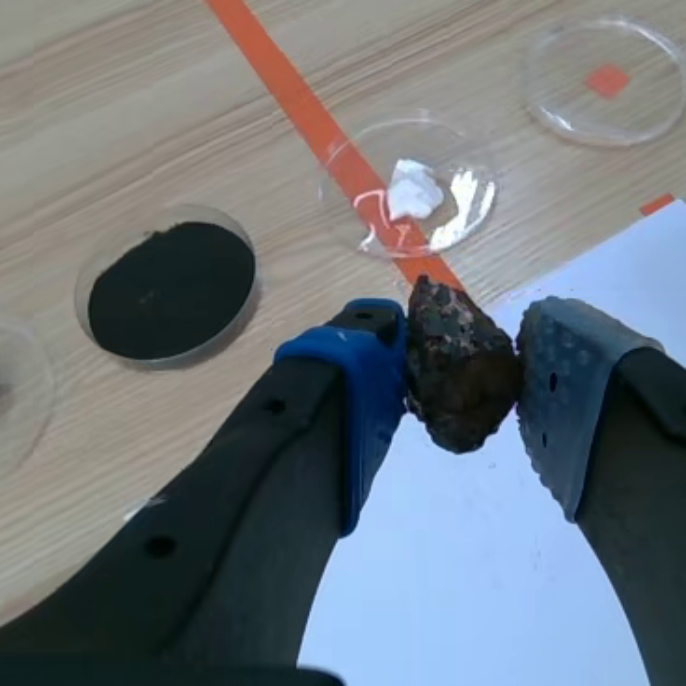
Horizontally speaking, is the mineral between the iron filings and the left edge of the image?
Answer:
No
To slide the mineral horizontally in the image until it touches the iron filings, which way does the mineral move, right or left?
Answer:
Left
The left gripper takes the iron filings and the right gripper takes the mineral, both held across their width. Which gripper is opened further, right arm or left arm?
Answer:
Left arm
Moving at the same steady speed straight from the camera, which could the gripper reach last, the iron filings or the mineral?
Answer:
The iron filings
For the sentence 'the iron filings is ___ than the mineral', which word would give a correct statement, smaller or bigger?
Answer:
Bigger
